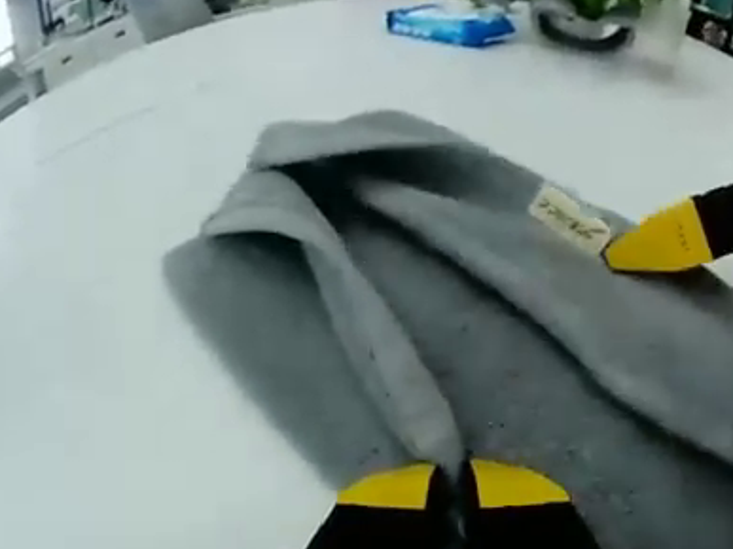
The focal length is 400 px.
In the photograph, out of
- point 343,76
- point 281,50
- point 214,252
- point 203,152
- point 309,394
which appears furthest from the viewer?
point 281,50

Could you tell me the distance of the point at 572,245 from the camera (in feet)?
0.53

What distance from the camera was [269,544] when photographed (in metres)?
0.10

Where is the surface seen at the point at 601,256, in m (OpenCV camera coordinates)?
(0.102, -0.009, 0.155)

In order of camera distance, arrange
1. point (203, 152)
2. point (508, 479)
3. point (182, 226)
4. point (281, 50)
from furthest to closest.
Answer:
point (281, 50)
point (203, 152)
point (182, 226)
point (508, 479)

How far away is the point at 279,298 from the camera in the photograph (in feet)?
0.54

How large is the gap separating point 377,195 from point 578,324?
0.340ft

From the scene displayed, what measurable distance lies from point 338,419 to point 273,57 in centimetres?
48.6

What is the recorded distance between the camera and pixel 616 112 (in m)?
0.31

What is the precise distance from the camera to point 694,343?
115 mm

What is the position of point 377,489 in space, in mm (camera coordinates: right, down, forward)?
(1, 54, 92)

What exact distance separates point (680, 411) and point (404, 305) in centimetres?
11.1

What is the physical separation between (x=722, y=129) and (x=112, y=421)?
2.000 ft

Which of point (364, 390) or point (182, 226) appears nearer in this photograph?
point (364, 390)

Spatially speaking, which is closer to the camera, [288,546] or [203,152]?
[288,546]

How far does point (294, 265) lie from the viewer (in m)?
0.17

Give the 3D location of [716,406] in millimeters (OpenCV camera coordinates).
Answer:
(123, 47, 97)

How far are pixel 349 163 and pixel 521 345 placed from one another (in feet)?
0.38

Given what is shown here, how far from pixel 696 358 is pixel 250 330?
177 millimetres

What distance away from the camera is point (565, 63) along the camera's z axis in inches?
16.78

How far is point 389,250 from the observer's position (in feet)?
0.57

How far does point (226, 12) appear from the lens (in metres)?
2.34

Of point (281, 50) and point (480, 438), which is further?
point (281, 50)
